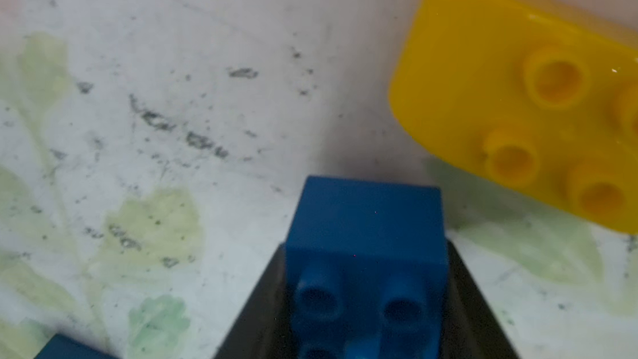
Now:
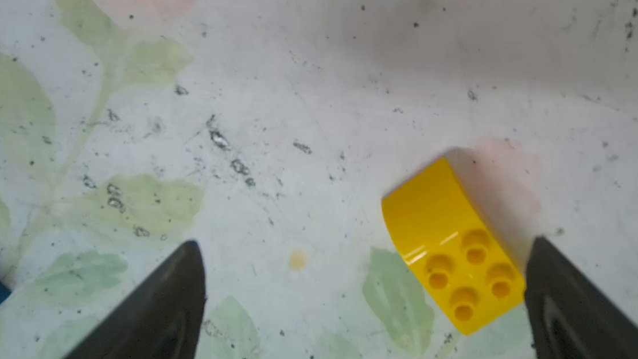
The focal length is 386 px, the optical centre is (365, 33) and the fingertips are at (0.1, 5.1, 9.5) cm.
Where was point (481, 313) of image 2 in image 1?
out of view
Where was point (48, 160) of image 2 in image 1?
[52, 228]
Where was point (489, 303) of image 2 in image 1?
out of view
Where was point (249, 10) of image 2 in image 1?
out of view
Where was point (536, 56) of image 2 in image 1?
out of view
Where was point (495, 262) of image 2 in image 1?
[605, 75]
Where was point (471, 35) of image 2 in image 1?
out of view
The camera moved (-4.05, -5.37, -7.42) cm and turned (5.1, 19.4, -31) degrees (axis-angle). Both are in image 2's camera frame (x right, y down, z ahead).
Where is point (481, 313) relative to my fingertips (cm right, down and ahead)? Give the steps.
Same point in image 1: out of view, so can't triangulate
Estimated depth ≈ 14.7 cm
Right of the camera ≈ 4.4 cm
Down from the camera ≈ 10.0 cm
From the fingertips = (right, down, depth) − fingertips = (4.4, 10.0, 14.7) − (0.1, 5.1, 9.5) = (4.3, 4.9, 5.2) cm
Between the fingers? no
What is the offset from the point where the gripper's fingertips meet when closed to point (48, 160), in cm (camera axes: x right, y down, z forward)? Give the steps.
Same point in image 1: (52, 228)
Lens distortion: small
Corrected for the turn = (52, 228) rotated by (-5.1, -19.4, 31) degrees = (-409, 36)
Disparity in x = -409 − 48 = -457 px
Pixels from centre = -409 − 365 = -774 px
Depth = (focal length × move right − pixels from centre × move ahead) ÷ disparity = (386 × (-4.05) − (-774) × (-7.42)) ÷ (-457) = (-1563.3 − 5743.08) ÷ (-457) = -7306.38 ÷ (-457) = 16.0 cm
Right of the camera ≈ -13.2 cm
Down from the camera ≈ 4.9 cm
From the fingertips = (right, down, depth) − fingertips = (-13.2, 4.9, 16.0) − (0.1, 5.1, 9.5) = (-13.3, -0.2, 6.5) cm
Between the fingers? no
